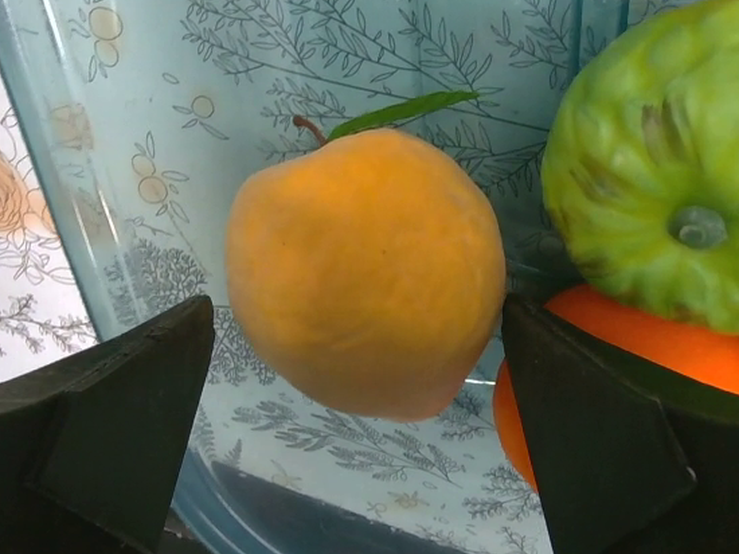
(1) Does the orange-yellow fruit near <366, 254> span less than 0.1 m in width?
Solution: yes
(2) State whether the green fruit near <667, 164> lies to the right or left of the orange-yellow fruit near <366, 254> as seen in the image.
Solution: right
(3) Determine whether the green fruit near <667, 164> is down or up from the orange-yellow fruit near <366, 254> in the image.
Solution: up
